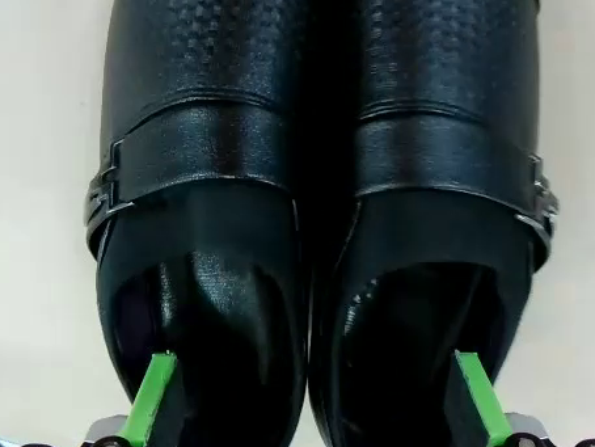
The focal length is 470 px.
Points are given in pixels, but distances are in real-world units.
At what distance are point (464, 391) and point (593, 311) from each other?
0.159 metres

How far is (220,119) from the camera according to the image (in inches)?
4.92

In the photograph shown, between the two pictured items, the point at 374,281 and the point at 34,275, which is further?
the point at 34,275

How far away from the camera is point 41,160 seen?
0.211 m

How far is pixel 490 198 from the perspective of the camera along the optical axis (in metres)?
0.121

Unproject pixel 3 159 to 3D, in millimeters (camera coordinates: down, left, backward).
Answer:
(-34, 153, -212)

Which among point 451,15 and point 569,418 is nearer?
point 451,15

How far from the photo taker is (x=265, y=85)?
12.9 cm

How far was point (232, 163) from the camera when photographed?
0.404 ft

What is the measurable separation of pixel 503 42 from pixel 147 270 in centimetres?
12.7

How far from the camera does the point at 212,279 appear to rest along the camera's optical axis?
12.8 centimetres

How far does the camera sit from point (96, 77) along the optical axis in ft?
0.643

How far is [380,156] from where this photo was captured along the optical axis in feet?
0.410

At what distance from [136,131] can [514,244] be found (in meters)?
0.113

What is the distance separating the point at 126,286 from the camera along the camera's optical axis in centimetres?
13.4

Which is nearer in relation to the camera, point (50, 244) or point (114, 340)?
point (114, 340)

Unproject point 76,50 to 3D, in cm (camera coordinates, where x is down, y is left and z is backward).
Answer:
(-7.9, 10.1, -19.1)

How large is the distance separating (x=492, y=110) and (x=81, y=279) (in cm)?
21.2

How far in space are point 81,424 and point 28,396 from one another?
0.043 meters

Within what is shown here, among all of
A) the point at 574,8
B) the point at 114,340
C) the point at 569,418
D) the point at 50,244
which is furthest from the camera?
the point at 569,418

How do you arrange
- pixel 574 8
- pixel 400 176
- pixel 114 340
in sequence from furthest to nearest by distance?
pixel 574 8
pixel 114 340
pixel 400 176

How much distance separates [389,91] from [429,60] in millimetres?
15

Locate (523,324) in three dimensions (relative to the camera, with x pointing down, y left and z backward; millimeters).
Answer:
(54, -122, -231)
